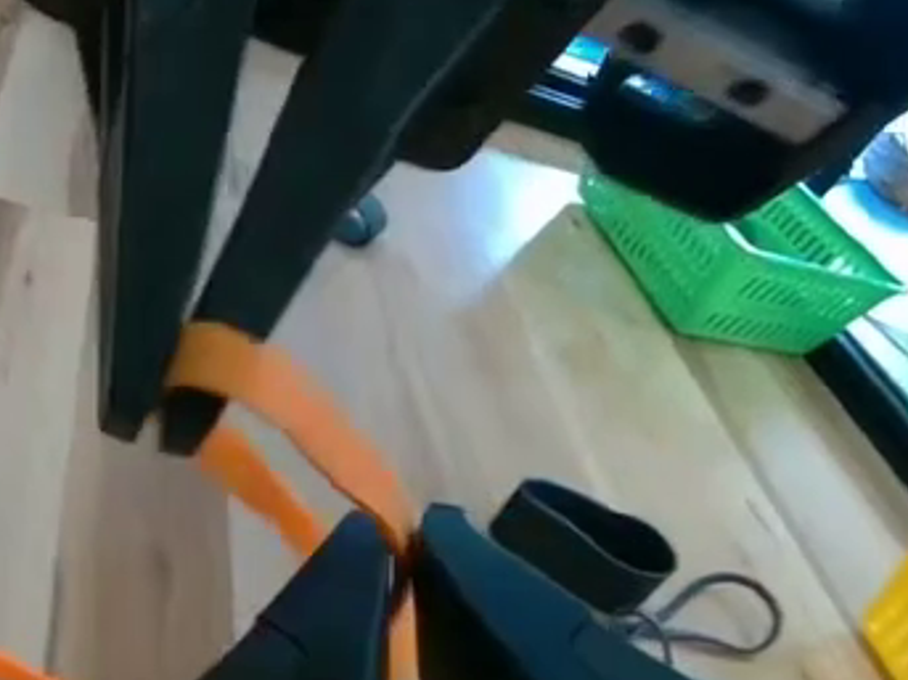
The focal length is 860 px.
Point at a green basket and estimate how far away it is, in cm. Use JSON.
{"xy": [769, 281], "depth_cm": 38.5}
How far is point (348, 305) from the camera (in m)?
0.329
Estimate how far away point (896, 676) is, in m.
0.281
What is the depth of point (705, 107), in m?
0.152
